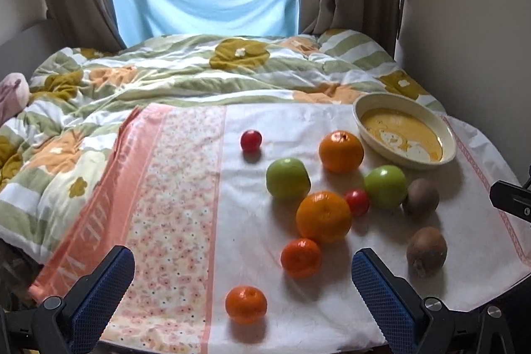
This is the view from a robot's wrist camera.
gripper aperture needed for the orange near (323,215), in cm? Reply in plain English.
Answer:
The orange near (323,215) is approximately 5.7 cm in width.
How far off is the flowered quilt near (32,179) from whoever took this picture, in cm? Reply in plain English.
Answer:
From where the picture was taken, the flowered quilt near (32,179) is about 57.0 cm away.
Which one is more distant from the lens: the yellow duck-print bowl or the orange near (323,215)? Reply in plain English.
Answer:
When the yellow duck-print bowl and the orange near (323,215) are compared by camera distance, the farther is the yellow duck-print bowl.
